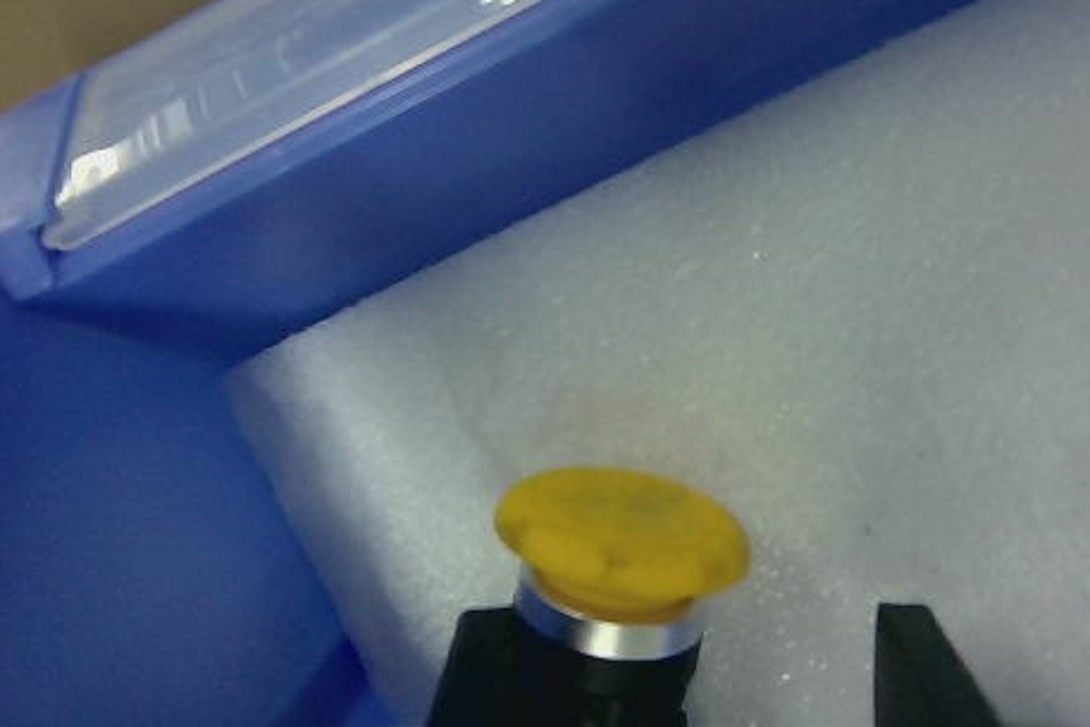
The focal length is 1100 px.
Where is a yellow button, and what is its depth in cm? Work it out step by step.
Position in the image: (623, 544)
Endpoints: (509, 544), (747, 544)
Span in the image = 747 - 509 = 238 px
True span: about 3.6 cm
Distance = focal length * true span / span in the image = 1100 * 3.6 / 238 = 16.6 cm
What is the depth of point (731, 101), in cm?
17.9
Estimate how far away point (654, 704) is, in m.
0.156
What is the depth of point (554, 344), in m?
0.188
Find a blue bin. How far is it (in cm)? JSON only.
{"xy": [87, 616], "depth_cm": 14.6}
